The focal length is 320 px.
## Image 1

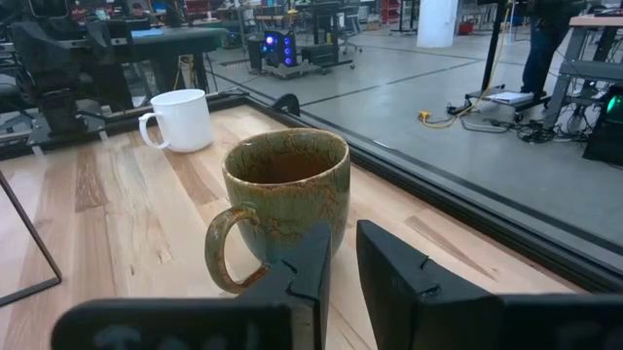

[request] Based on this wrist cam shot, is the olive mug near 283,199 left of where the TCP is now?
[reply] Yes
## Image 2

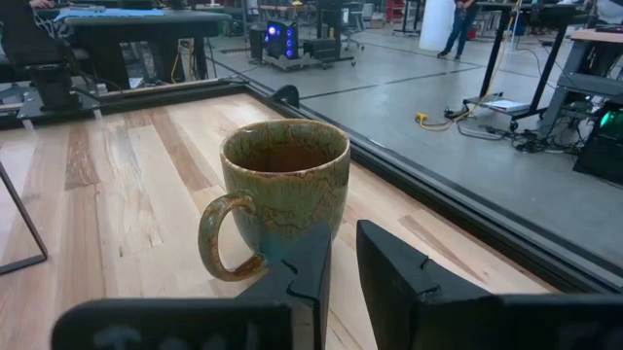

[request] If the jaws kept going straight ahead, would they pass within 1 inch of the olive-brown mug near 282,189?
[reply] No
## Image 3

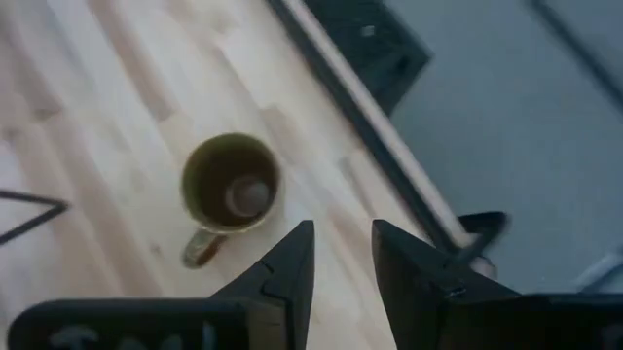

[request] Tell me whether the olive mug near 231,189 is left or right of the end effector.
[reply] Left
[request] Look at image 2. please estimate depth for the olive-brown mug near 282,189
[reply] 8.4 inches
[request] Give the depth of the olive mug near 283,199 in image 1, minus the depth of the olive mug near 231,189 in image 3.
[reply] -7.8 inches
